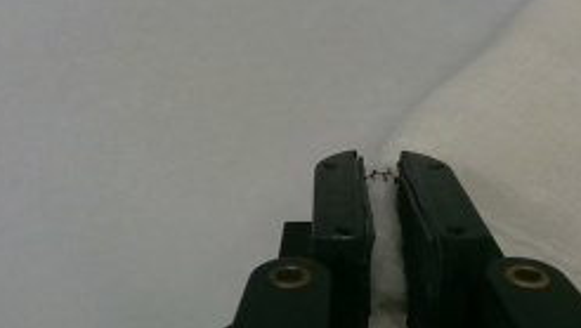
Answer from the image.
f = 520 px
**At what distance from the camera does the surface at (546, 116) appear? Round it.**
Approx. 0.12 m

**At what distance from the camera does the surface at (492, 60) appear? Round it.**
Approx. 0.15 m

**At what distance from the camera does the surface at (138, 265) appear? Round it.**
Approx. 0.15 m

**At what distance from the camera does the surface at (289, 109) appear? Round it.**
Approx. 0.16 m

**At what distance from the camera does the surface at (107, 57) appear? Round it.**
Approx. 0.19 m

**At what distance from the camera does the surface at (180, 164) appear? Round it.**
Approx. 0.16 m

